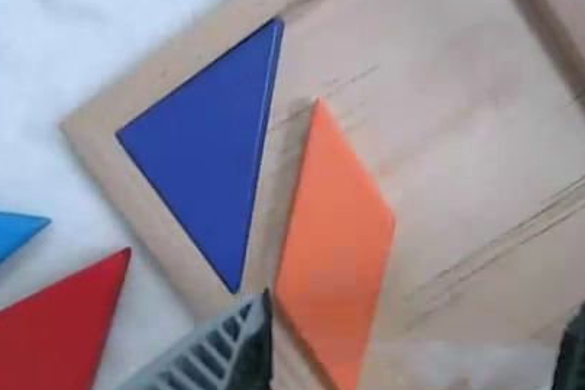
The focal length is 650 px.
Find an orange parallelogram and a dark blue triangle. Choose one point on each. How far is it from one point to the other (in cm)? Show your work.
Orange parallelogram: at (336, 244), depth ≈ 16.4 cm
Dark blue triangle: at (207, 157), depth ≈ 15.8 cm
Gap in the image plane ≈ 3.8 cm
Depth gap = 16.4 - 15.8 = 0.6 cm
Straight-line distance = √(gap in the image plane² + depth gap²) = √(3.8² + 0.6²) = 3.8 cm
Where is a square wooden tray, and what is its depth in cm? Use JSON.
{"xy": [571, 28], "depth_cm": 15.7}
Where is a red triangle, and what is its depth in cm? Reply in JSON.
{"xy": [12, 382], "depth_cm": 16.4}
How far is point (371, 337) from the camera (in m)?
0.169
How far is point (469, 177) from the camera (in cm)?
16.4
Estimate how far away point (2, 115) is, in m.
0.164
